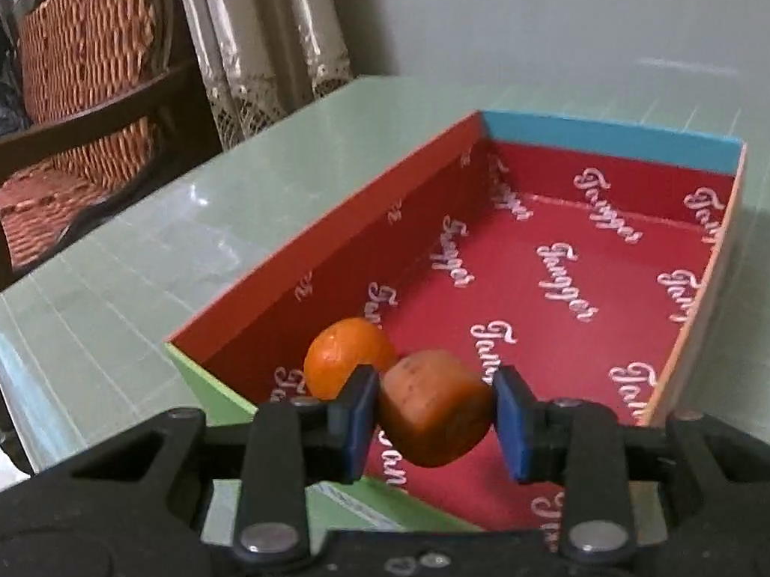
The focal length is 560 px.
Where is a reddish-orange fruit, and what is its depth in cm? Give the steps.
Position in the image: (351, 343)
Edge pixels: (304, 375), (385, 335)
Apparent size = sqrt((385 - 304)**2 + (375 - 335)**2) = 90 px
Actual size ~ 3.7 cm
Depth = focal length * actual size / apparent size = 560 * 3.7 / 90 = 23.0 cm
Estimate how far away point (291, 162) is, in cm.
49.1
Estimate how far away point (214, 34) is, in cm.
67.9
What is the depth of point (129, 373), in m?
0.271
